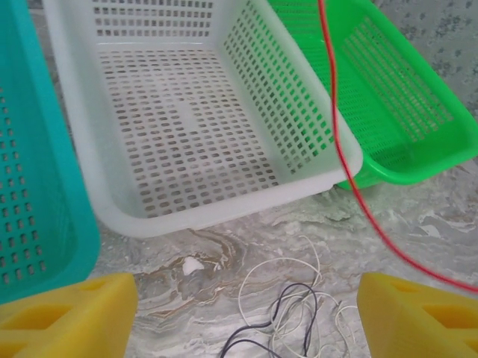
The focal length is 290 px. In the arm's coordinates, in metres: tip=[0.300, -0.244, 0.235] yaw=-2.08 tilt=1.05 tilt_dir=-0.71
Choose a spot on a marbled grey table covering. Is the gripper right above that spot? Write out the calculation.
Marbled grey table covering: pixel (188, 316)
Where the gripper would land: (172, 338)
Error right in the image ≈ 0.013 m
Error up in the image ≈ 0.019 m
Image right, in the arm's axes = (cos(yaw), sin(yaw)) = (cos(-2.08), sin(-2.08)) = (-0.487, -0.873)
Image up, in the arm's axes = (-sin(yaw), cos(yaw)) = (0.873, -0.487)
Move = error right * image right + error up * image up = 0.013 * (-0.487, -0.873) + 0.019 * (0.873, -0.487) = (0.010, -0.021) m
New position = tip + move = (0.300, -0.244) + (0.010, -0.021) = (0.310, -0.265) m
Distance to move = sqrt(0.010^2 + (-0.021)^2) = 0.023 m
Lined up (within 0.02 m)? 0.023 >= 0.02, so no
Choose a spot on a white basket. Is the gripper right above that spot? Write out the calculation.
White basket: pixel (198, 106)
Where the gripper would land: (172, 338)
Error right in the image ≈ -0.003 m
Error up in the image ≈ 0.279 m
Image right, in the arm's axes = (cos(yaw), sin(yaw)) = (cos(-2.08), sin(-2.08)) = (-0.487, -0.873)
Image up, in the arm's axes = (-sin(yaw), cos(yaw)) = (0.873, -0.487)
Move = error right * image right + error up * image up = -0.003 * (-0.487, -0.873) + 0.279 * (0.873, -0.487) = (0.245, -0.133) m
New position = tip + move = (0.300, -0.244) + (0.245, -0.133) = (0.545, -0.377) m
Distance to move = sqrt(0.245^2 + (-0.133)^2) = 0.279 m
Lined up (within 0.02 m)? 0.279 >= 0.02, so no
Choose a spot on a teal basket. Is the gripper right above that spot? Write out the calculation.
Teal basket: pixel (48, 230)
Where the gripper would land: (172, 338)
Error right in the image ≈ -0.126 m
Error up in the image ≈ 0.084 m
Image right, in the arm's axes = (cos(yaw), sin(yaw)) = (cos(-2.08), sin(-2.08)) = (-0.487, -0.873)
Image up, in the arm's axes = (-sin(yaw), cos(yaw)) = (0.873, -0.487)
Move = error right * image right + error up * image up = -0.126 * (-0.487, -0.873) + 0.084 * (0.873, -0.487) = (0.135, 0.069) m
New position = tip + move = (0.300, -0.244) + (0.135, 0.069) = (0.435, -0.175) m
Distance to move = sqrt(0.135^2 + 0.069^2) = 0.152 m
Lined up (within 0.02 m)? 0.152 >= 0.02, so no
